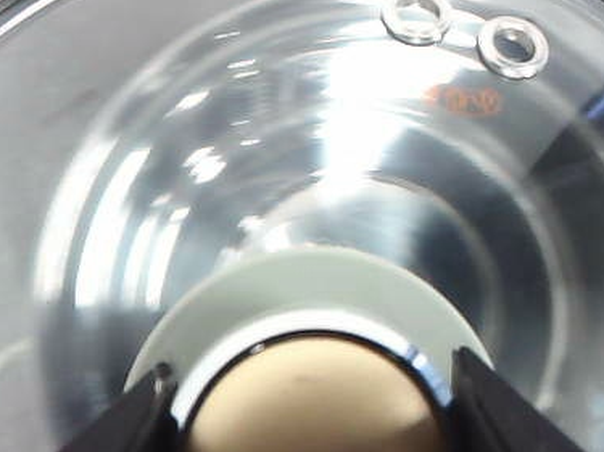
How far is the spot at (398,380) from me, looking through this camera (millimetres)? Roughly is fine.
Approx. 107 mm.
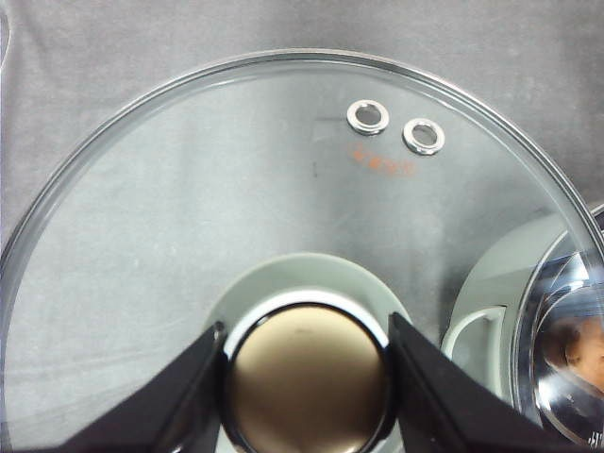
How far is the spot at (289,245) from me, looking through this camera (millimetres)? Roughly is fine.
Approx. 420 mm.
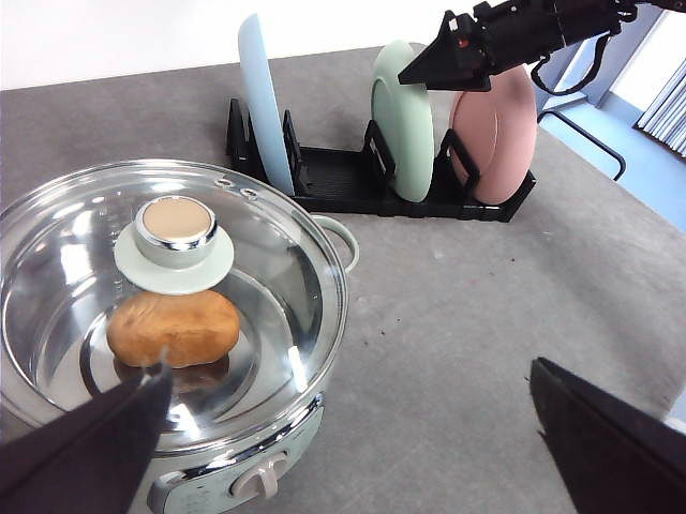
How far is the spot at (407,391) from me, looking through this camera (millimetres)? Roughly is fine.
Approx. 484 mm.
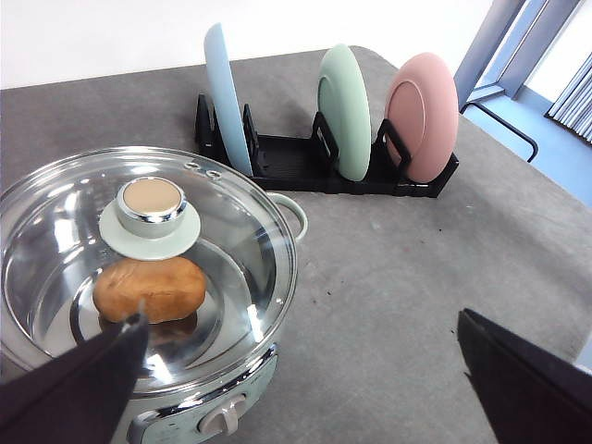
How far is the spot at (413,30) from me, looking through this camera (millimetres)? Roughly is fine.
Approx. 1250 mm.
